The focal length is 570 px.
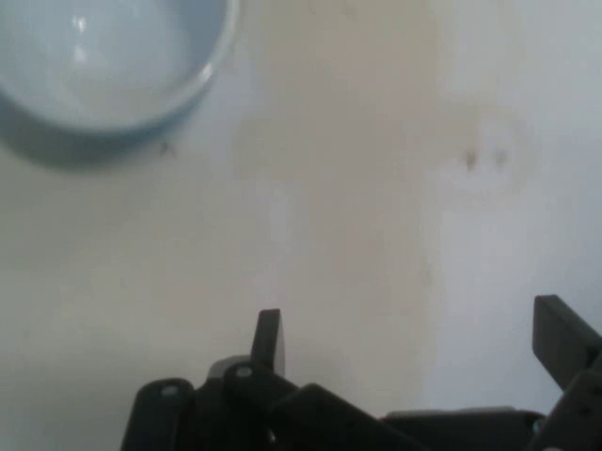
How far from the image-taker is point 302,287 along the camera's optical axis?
1.187 feet

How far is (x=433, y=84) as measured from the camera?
0.396 meters

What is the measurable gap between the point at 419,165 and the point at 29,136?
0.254 metres

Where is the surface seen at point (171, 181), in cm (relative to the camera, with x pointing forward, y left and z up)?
(36.9, 8.4, 2.8)

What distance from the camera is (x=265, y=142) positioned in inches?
14.91

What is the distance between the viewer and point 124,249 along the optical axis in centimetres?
35.8

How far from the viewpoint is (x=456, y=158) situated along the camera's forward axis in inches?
15.23

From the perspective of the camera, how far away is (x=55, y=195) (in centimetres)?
36.1

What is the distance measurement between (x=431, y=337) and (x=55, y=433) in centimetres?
23.3

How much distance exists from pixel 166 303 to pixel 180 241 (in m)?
0.039

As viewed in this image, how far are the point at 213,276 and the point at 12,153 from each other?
14.9 centimetres

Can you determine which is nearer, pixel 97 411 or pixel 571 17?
pixel 97 411

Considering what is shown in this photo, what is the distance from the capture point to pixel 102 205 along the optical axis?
362 mm

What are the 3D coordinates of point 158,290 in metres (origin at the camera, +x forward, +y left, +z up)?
(0.355, 0.089, -0.041)

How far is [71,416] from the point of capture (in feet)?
1.105

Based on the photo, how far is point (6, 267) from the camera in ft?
1.148

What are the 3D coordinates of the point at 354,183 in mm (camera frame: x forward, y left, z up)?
(378, -35, 28)

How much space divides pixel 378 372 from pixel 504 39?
248 millimetres

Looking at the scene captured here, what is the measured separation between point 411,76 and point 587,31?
135mm
